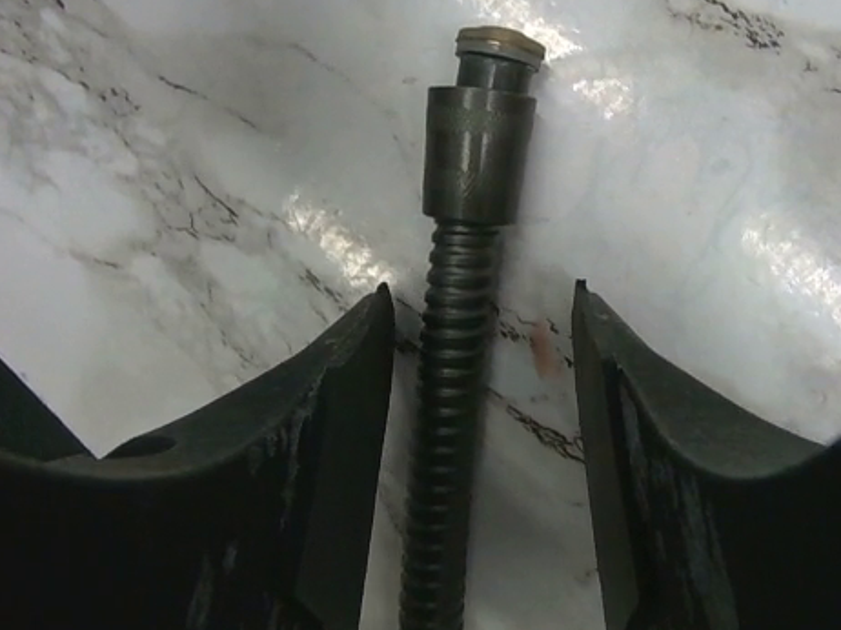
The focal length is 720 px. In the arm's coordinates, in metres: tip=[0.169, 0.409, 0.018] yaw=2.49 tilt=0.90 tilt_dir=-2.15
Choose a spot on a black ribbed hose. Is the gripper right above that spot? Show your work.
Black ribbed hose: pixel (479, 121)
Going straight down, the gripper lands at: (481, 315)
Error right in the picture ≈ 0.002 m
Error up in the picture ≈ 0.038 m
Picture right, in the arm's axes = (cos(yaw), sin(yaw)) = (cos(2.49), sin(2.49)) = (-0.795, 0.606)
Picture up, in the arm's axes = (-sin(yaw), cos(yaw)) = (-0.606, -0.795)
Move = error right · picture right + error up · picture up = 0.002 · (-0.795, 0.606) + 0.038 · (-0.606, -0.795) = (-0.025, -0.029) m
Goal = tip + move = (0.169, 0.409) + (-0.025, -0.029) = (0.144, 0.380) m
Length of the move = √((-0.025)² + (-0.029)²) = 0.038 m
Lined up (within 0.02 m)? 0.038 ≥ 0.02, so no
